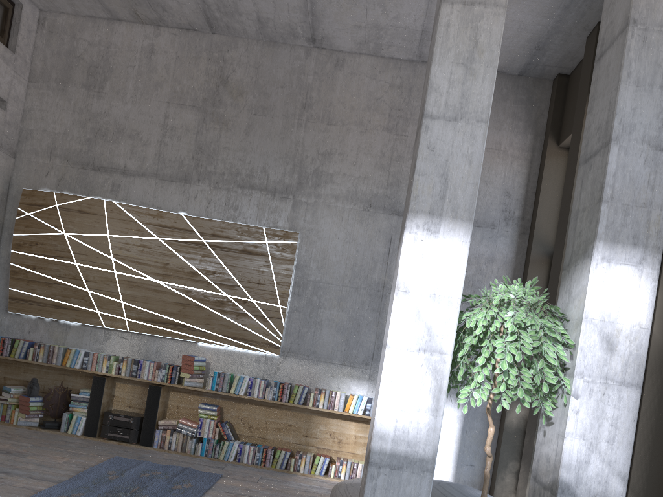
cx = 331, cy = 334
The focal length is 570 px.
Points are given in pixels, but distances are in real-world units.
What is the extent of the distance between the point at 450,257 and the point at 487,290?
557 mm

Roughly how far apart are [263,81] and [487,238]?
336 cm

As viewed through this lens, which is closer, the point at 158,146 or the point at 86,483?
the point at 86,483

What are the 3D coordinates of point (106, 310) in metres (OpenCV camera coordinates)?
(-2.72, -0.28, 6.88)

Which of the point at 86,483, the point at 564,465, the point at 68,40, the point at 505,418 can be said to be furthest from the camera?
the point at 68,40

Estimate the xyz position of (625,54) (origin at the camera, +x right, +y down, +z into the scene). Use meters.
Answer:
(1.79, -1.70, 3.45)

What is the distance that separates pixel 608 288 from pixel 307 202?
167 inches

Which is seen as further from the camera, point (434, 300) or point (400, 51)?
point (400, 51)

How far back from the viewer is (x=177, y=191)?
7.01 m

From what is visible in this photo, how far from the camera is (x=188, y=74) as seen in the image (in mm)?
7033

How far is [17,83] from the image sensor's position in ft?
22.8

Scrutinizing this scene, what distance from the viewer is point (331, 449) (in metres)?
6.86

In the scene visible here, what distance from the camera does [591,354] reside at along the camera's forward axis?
3.42m

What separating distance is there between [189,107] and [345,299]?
3.06 meters

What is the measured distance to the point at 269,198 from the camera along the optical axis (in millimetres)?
6964

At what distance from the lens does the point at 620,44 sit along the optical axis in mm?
3525

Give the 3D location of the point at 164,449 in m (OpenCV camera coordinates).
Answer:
(-1.96, 1.36, 6.68)

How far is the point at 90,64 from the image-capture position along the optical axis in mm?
7089

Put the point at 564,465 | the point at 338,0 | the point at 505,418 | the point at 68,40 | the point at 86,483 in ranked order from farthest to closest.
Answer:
the point at 68,40
the point at 505,418
the point at 338,0
the point at 86,483
the point at 564,465

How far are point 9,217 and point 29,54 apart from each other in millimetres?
2042

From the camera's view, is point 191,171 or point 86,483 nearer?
point 86,483

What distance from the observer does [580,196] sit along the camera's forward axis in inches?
150

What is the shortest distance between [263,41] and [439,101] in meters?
4.39
